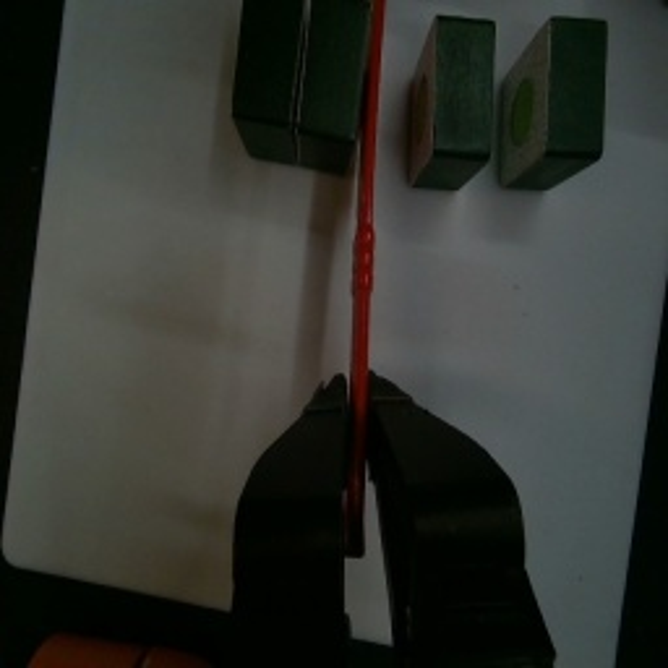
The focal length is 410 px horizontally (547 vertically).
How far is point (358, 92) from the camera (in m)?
0.145
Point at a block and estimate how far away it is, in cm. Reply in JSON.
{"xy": [554, 100], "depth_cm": 15.3}
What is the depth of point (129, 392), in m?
0.184
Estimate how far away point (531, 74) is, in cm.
16.7
